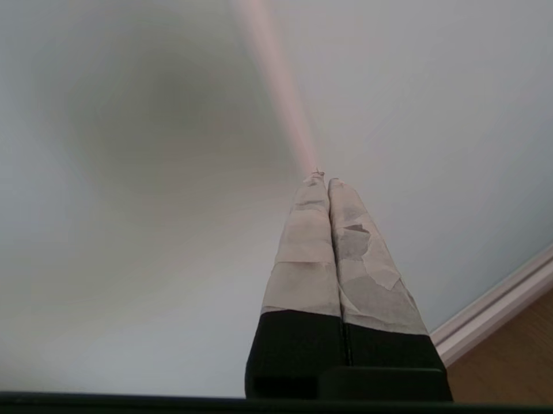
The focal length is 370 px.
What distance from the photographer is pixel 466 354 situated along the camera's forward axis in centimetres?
84.3

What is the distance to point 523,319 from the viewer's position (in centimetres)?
85.2

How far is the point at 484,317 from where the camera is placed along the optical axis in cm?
78.7

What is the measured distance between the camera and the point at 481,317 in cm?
78.6

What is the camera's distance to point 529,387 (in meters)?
0.769
